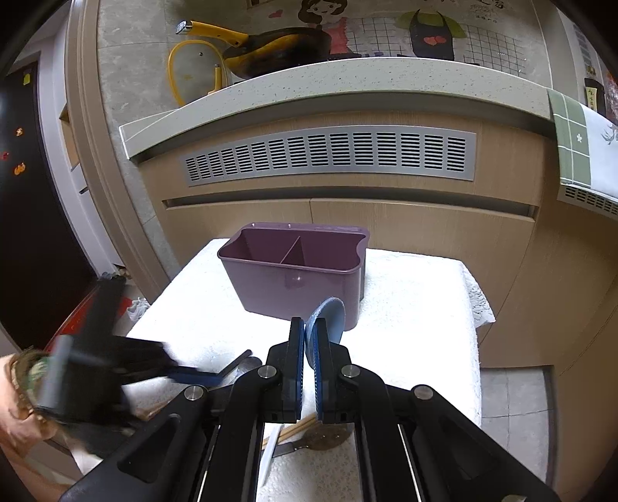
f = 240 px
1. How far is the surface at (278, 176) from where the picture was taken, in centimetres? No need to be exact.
41
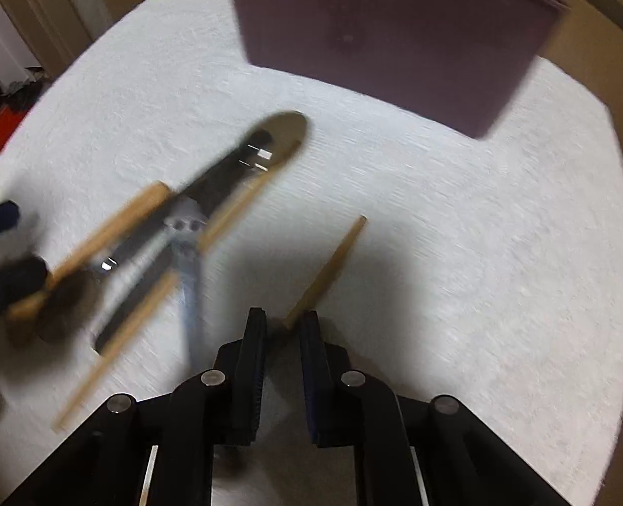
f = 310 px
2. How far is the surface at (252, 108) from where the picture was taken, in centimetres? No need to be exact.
17
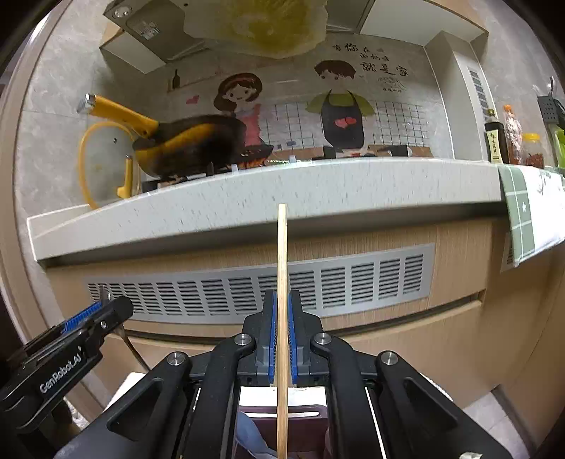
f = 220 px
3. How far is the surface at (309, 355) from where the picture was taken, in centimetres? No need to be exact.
7
